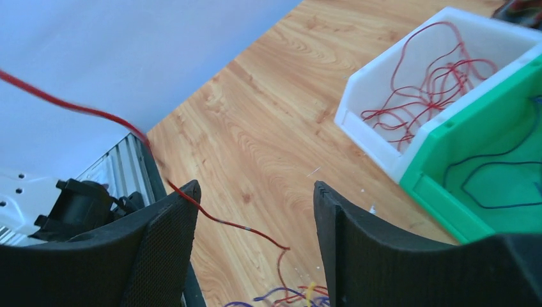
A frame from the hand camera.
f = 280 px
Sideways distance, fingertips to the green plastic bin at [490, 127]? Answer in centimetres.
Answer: 22.2 cm to the right
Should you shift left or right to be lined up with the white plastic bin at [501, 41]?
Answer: Right
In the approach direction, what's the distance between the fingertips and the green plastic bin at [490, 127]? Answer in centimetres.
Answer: 10.9 cm
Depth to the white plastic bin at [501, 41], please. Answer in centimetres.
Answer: 27.7 cm
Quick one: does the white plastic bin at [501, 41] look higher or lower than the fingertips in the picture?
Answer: Higher
